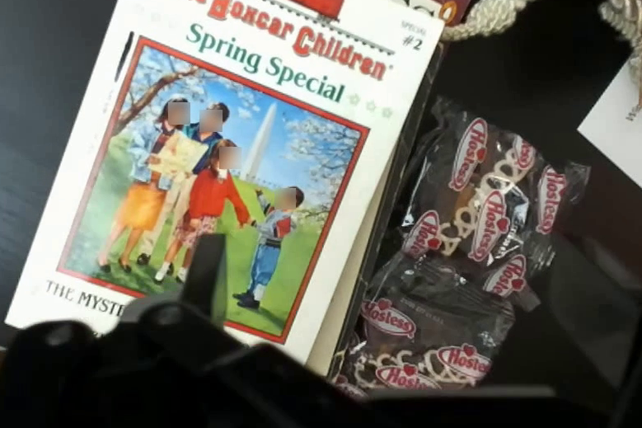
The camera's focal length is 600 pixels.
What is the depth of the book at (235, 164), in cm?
27.2
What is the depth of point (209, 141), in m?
0.267
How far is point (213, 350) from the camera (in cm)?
10.2
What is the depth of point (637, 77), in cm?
33.9
